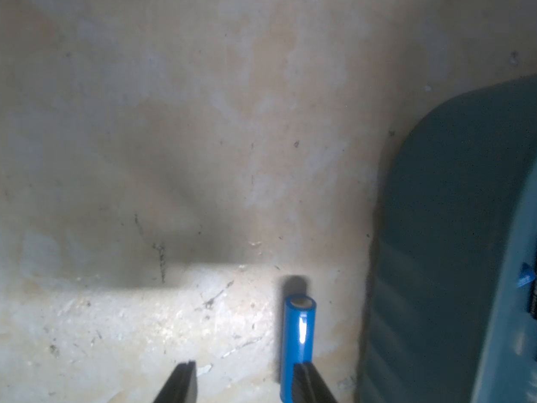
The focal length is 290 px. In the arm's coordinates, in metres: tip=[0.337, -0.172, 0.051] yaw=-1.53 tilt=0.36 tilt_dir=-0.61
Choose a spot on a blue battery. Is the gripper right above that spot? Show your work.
Blue battery: pixel (300, 305)
Spot straight below the gripper: (236, 316)
Error right in the picture ≈ 0.027 m
Error up in the picture ≈ 0.006 m
Picture right, in the arm's axes = (cos(yaw), sin(yaw)) = (cos(-1.53), sin(-1.53)) = (0.041, -0.999)
Picture up, in the arm's axes = (-sin(yaw), cos(yaw)) = (0.999, 0.041)
Move = error right * picture right + error up * picture up = 0.027 * (0.041, -0.999) + 0.006 * (0.999, 0.041) = (0.007, -0.027) m
Goal = tip + move = (0.337, -0.172) + (0.007, -0.027) = (0.344, -0.199) m
Length of the move = sqrt(0.007^2 + (-0.027)^2) = 0.028 m
Lined up (within 0.02 m)? 0.028 >= 0.02, so no
